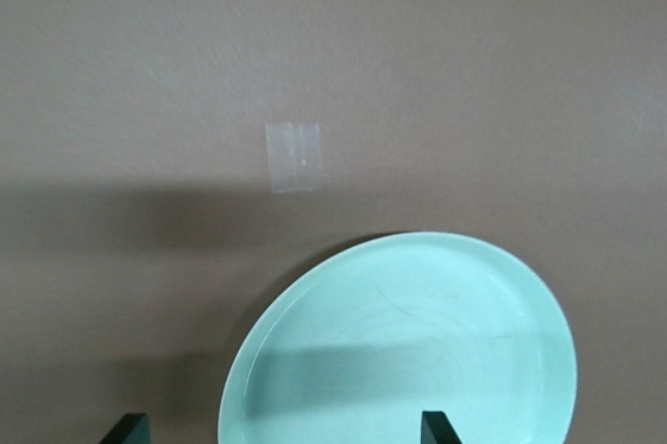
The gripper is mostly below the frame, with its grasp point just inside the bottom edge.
range to the pale green plate at <411, 323>: 9 inches.
the pale green plate at <411, 323> offset from gripper (L/R): Right by 2 inches.
Hand cam up/down from the gripper's centerline for the pale green plate at <411, 323>: Up.
